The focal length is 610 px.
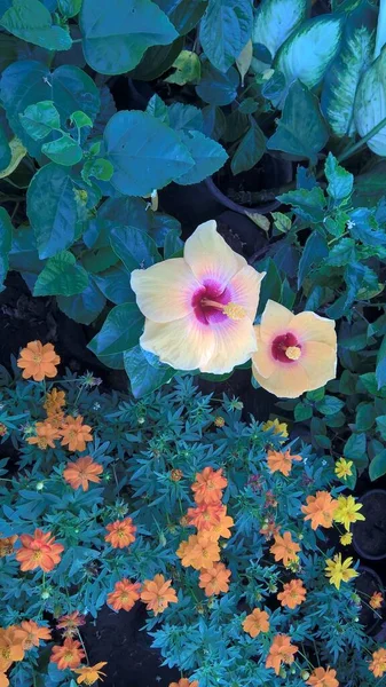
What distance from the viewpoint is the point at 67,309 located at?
3.35 feet

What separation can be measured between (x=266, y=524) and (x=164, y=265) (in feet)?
1.71

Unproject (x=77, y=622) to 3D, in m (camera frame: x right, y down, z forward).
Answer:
(-0.18, 0.43, 0.94)

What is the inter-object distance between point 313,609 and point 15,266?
2.86 ft

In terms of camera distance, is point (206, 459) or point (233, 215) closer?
point (206, 459)

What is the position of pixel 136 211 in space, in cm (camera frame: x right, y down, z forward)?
(-9, -20, 93)

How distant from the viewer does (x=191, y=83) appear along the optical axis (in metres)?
1.17

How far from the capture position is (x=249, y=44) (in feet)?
3.53

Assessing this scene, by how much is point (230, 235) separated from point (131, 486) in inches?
22.1

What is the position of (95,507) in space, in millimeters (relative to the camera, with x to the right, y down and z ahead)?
(-150, 254, 945)

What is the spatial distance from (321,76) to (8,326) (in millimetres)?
822

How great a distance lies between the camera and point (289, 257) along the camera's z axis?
1.15 m

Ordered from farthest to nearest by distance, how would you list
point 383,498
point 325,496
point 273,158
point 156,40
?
1. point 383,498
2. point 273,158
3. point 325,496
4. point 156,40

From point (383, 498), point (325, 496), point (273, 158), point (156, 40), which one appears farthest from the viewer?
point (383, 498)

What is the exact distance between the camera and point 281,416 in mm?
1443

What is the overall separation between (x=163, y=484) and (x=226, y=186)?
25.4 inches

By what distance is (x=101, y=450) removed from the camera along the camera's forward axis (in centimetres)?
101

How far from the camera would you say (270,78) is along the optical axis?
1.05m

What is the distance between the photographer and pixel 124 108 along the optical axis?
1193 millimetres

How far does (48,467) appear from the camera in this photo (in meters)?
1.06

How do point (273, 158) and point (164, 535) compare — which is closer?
point (164, 535)

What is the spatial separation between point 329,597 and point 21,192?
0.96 meters

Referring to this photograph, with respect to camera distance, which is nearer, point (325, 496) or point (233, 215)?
point (325, 496)
